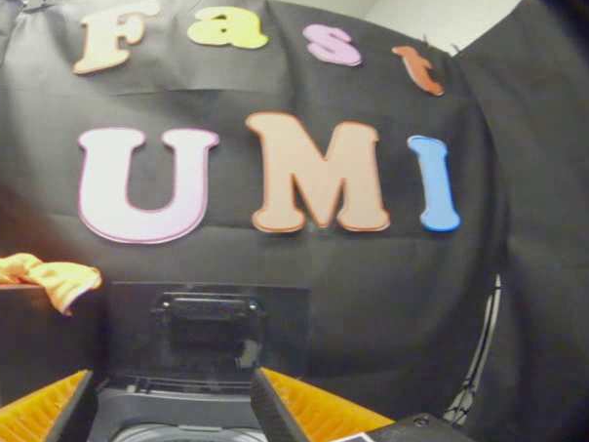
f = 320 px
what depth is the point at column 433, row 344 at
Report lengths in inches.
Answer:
28.2
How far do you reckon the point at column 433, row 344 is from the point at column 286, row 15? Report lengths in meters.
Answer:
1.178
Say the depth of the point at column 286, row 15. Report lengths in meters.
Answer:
0.871
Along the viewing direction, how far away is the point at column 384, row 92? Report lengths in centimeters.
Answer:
86.2
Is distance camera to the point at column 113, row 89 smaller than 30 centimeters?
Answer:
Nope
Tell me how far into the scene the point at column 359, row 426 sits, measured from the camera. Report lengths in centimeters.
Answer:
9.0
